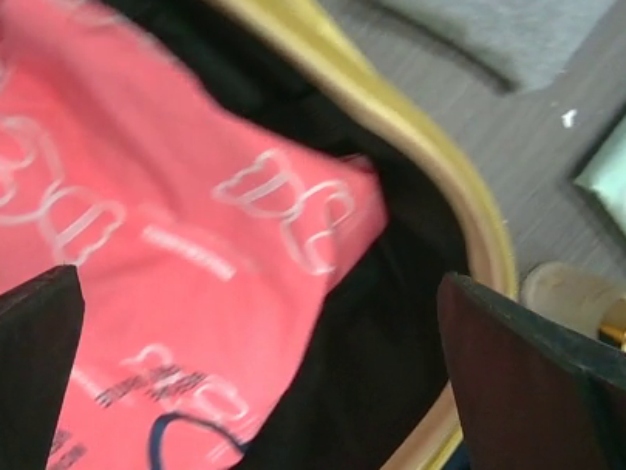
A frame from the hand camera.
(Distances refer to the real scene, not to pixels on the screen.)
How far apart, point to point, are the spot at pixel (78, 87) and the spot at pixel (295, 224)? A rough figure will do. 9 centimetres
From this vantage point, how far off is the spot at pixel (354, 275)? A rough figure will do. 32 centimetres
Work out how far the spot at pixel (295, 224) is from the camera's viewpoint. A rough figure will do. 24 centimetres
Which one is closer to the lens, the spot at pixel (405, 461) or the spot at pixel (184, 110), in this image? The spot at pixel (184, 110)
